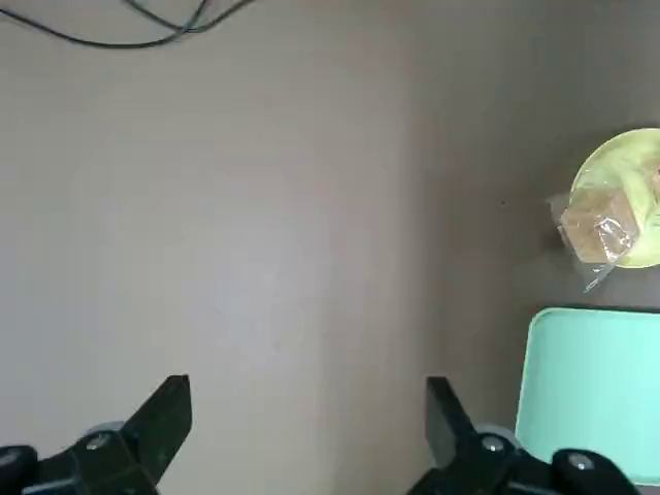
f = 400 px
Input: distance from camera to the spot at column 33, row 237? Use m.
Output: Close to 0.600 m.
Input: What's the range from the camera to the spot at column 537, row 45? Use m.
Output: 0.529 m, roughly.
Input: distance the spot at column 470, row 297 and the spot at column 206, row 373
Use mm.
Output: I get 417 mm.
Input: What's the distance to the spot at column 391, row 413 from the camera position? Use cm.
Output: Close to 61.5 cm.
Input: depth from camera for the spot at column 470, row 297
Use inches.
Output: Its depth is about 23.0 in.
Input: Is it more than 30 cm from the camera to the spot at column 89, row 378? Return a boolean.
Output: true
